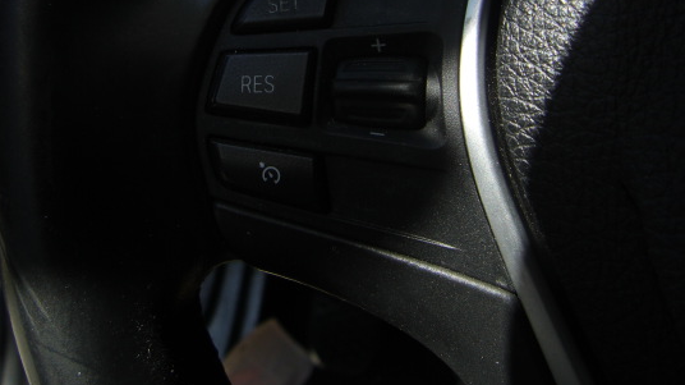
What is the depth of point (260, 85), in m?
0.18
